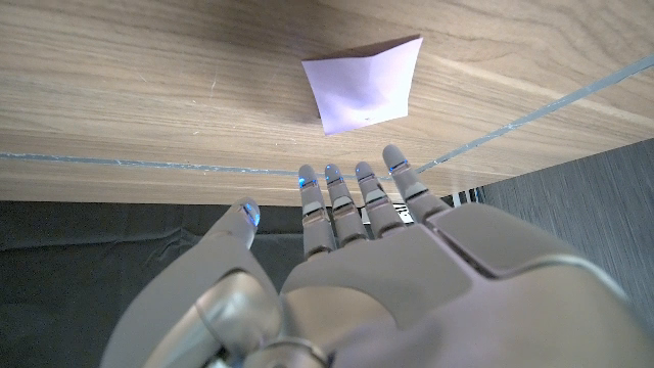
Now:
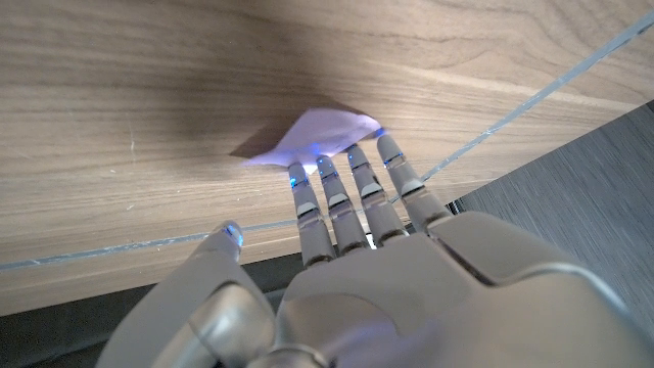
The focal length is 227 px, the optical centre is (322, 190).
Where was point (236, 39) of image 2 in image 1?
[307, 18]
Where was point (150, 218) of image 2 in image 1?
[208, 145]
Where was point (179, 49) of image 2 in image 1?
[266, 20]
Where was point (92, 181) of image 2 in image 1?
[178, 106]
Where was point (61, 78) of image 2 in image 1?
[185, 30]
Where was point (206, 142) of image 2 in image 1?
[266, 92]
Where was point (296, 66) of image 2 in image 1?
[347, 44]
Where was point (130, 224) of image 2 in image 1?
[192, 147]
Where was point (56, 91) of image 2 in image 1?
[179, 38]
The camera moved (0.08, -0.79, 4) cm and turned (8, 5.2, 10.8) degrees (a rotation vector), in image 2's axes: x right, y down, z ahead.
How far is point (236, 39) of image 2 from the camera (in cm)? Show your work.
Same point in image 1: (307, 18)
Lens distortion: small, but non-square pixels can throw off triangulation
Estimated depth ≈ 9.0 cm
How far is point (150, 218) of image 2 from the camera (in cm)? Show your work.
Same point in image 1: (208, 145)
Lens distortion: small
With the camera's turn undone = (208, 145) rotated by (-8, -5.2, -10.8) degrees = (179, 200)
Disparity in x = 179 − 150 = 29 px
Pixels from centre = 179 − 322 = -143 px
Depth = (focal length × move right − pixels from centre × move ahead) / disparity = (227 × 0.08 − (-143) × 4) / 29 = (18.16 − (-572)) / 29 = 590.16 / 29 = 20.4 cm
